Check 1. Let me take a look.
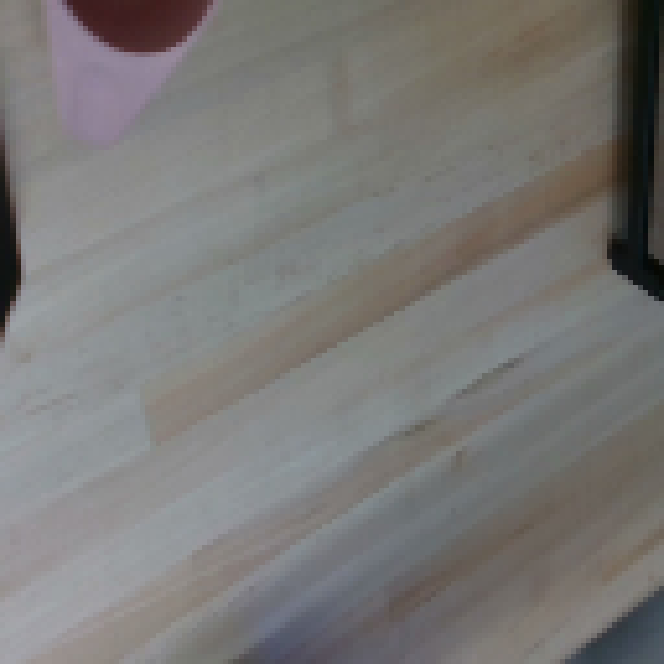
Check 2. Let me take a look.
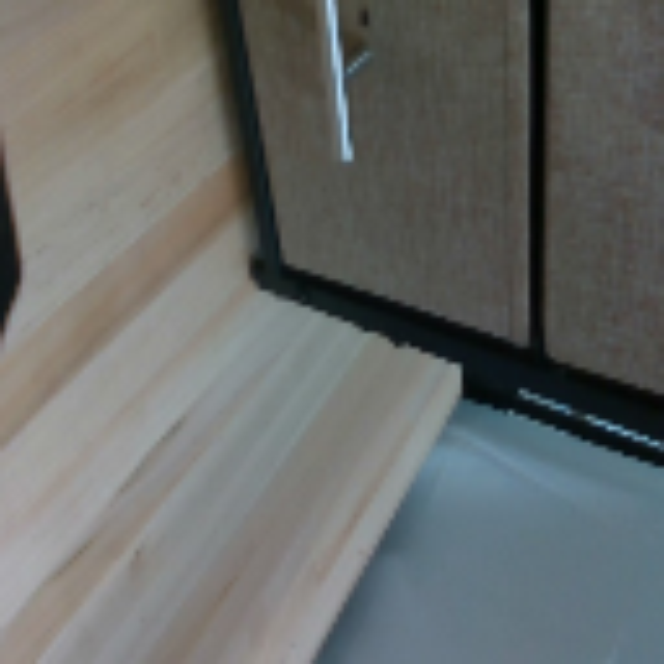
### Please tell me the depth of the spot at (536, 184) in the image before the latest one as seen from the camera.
about 49.3 cm

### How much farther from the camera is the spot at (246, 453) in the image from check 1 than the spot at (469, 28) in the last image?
13.0 cm

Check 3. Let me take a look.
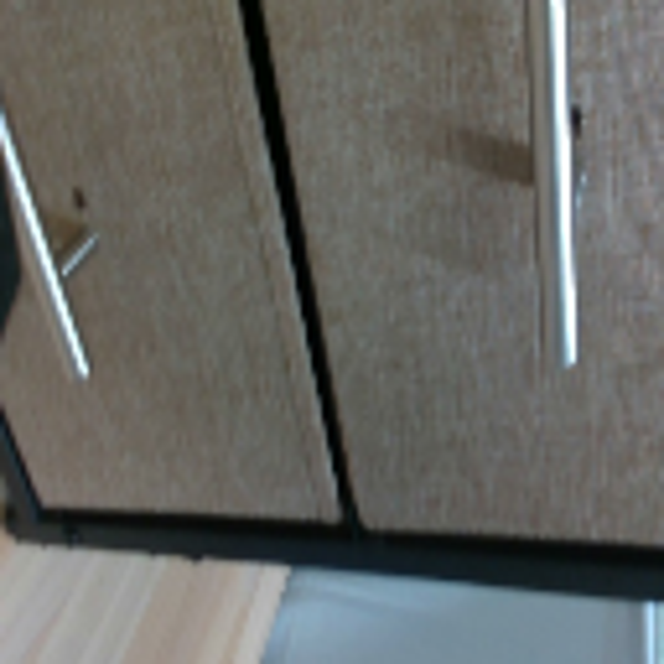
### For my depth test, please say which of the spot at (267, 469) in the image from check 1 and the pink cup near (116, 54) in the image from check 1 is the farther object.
the spot at (267, 469) in the image from check 1

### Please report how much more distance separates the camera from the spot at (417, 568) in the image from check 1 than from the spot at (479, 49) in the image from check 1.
about 11.8 cm

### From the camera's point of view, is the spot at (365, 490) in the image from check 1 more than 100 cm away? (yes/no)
no

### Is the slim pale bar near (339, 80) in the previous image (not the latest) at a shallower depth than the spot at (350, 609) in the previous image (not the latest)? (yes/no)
yes

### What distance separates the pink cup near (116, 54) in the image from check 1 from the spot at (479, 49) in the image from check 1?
about 26.7 cm

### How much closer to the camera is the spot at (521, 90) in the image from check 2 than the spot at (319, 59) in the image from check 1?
7.3 cm

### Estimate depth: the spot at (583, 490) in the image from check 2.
about 70.7 cm

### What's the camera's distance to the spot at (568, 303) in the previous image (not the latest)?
about 35.7 cm

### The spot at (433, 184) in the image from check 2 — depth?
about 38.2 cm

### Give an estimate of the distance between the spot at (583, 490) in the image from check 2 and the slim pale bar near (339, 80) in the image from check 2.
about 49.4 cm

